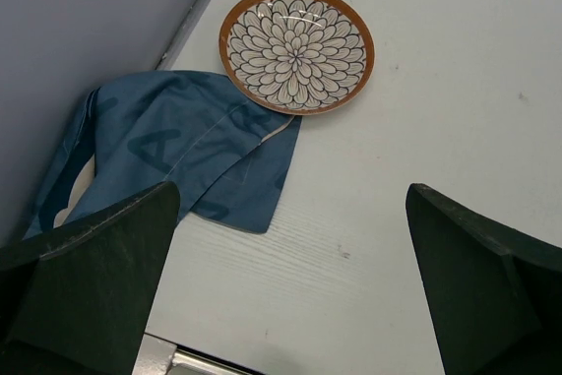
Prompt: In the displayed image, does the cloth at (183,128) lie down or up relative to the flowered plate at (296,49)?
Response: Down

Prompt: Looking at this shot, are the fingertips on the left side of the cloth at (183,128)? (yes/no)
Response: No

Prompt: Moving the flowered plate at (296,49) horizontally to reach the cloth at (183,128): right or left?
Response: Left

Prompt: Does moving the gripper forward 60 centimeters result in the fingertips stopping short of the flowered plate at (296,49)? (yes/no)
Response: No

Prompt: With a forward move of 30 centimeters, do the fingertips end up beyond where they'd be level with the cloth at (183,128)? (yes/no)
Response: Yes

